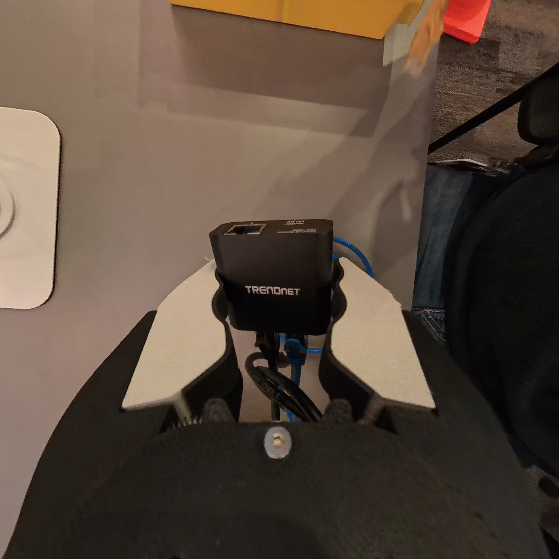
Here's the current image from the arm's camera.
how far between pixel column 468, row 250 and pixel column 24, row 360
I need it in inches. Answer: roughly 22.0 inches
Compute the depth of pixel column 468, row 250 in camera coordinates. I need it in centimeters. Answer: roughly 29.6 centimeters
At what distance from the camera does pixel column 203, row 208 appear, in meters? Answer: roughly 0.292 meters
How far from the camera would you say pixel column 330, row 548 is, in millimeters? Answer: roughly 37 millimeters
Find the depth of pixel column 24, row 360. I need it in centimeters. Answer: roughly 28.0 centimeters
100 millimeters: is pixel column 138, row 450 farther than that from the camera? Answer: no
